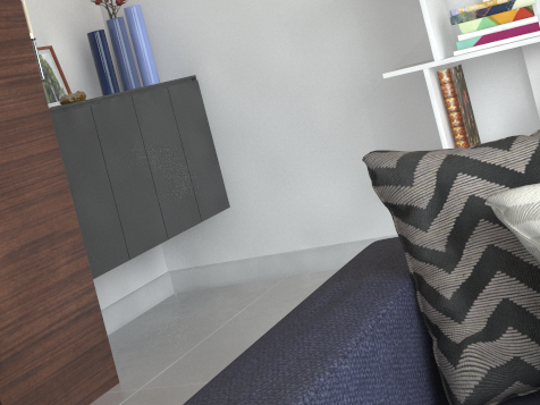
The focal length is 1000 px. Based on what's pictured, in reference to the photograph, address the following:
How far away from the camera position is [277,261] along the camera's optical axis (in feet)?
14.0

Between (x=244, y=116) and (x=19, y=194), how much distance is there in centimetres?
142

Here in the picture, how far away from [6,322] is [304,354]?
1759 millimetres

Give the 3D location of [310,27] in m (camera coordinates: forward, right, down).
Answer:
(4.00, 0.16, -0.70)

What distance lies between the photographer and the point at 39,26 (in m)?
3.92

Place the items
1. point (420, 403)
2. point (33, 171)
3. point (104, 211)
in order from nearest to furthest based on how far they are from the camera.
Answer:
point (420, 403), point (33, 171), point (104, 211)

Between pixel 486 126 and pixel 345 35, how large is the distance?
646 millimetres

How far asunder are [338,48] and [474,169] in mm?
2495

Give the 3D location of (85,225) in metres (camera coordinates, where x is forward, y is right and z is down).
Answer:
(3.32, -0.61, 0.07)

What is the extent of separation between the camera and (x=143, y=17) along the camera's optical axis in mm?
4179

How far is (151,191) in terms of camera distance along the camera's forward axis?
3.73m

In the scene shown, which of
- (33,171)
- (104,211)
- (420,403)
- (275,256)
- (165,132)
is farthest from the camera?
(275,256)

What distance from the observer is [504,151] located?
156 cm

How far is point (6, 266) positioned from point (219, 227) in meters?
1.58

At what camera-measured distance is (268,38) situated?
4.08 metres

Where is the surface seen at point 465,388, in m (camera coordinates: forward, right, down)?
(1.47, 0.27, 0.26)

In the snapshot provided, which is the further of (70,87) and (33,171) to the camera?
(70,87)

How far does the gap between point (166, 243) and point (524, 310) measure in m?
3.12

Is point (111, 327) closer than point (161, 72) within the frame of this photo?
Yes

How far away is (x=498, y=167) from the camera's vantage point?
5.06ft

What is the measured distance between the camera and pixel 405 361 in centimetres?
145

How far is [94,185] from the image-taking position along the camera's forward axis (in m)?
3.40

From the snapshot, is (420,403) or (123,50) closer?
(420,403)
